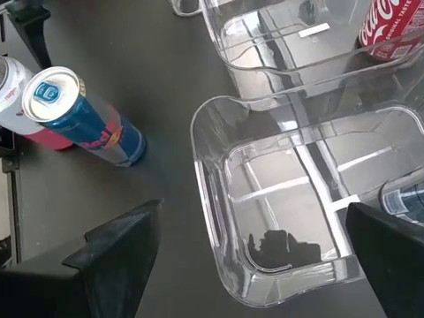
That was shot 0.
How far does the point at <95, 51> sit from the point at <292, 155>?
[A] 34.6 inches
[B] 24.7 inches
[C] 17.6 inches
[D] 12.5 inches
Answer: D
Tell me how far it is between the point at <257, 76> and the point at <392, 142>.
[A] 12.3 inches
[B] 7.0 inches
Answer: B
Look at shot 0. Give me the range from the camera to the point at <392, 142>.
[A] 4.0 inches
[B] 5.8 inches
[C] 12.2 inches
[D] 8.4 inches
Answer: C
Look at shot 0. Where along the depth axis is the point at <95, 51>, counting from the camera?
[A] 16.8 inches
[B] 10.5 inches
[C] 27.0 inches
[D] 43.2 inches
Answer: A
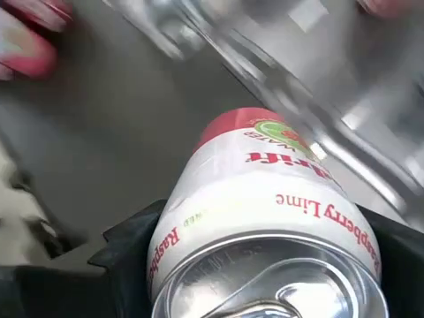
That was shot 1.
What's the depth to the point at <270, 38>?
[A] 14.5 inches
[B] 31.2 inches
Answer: A
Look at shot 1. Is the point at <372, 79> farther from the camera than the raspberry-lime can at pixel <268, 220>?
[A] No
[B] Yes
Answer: B
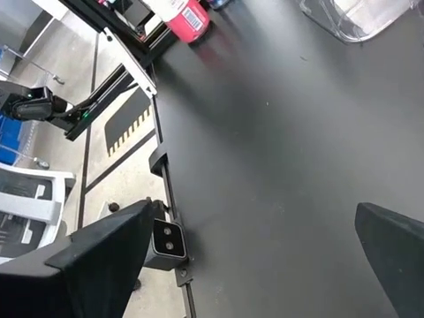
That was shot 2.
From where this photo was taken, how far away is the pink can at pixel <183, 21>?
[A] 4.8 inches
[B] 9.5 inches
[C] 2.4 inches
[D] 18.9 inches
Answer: D
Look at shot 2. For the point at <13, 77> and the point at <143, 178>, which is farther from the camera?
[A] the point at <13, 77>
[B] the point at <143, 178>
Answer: A
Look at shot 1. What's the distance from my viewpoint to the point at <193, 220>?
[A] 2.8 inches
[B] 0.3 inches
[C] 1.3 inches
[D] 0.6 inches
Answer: A
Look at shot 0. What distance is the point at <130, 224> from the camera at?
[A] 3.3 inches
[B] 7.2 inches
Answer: A
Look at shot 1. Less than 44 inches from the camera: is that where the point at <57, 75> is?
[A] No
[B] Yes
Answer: B
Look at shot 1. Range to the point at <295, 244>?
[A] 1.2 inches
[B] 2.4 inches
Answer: B
